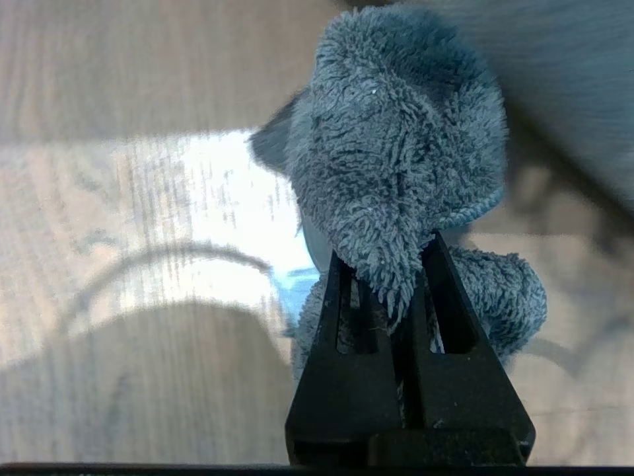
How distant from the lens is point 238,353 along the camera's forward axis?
216 mm

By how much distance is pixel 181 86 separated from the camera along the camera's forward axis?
213 millimetres

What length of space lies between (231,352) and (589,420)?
191 millimetres

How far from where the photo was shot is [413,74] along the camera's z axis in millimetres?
128

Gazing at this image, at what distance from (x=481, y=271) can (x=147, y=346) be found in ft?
0.541

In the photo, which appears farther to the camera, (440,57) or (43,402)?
(43,402)

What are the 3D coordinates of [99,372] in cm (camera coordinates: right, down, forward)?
(-10.3, 6.4, 21.4)

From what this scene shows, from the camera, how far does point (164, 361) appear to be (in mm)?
214

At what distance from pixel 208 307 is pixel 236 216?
0.046 m

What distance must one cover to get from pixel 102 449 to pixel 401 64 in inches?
8.56

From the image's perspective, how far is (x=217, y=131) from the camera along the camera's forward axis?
0.681 feet

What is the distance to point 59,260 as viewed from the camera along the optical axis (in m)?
0.214

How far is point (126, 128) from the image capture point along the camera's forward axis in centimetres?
21.7

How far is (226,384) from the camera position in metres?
0.216

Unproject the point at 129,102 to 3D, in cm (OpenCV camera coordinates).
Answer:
(-9.1, -6.6, 21.9)

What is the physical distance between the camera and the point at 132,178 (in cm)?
21.4

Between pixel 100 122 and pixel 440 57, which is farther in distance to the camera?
pixel 100 122

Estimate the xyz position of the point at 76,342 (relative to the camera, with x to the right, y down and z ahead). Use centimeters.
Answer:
(-11.4, 5.0, 21.4)

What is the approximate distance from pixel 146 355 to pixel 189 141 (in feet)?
0.342

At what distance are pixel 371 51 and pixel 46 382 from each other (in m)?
0.209
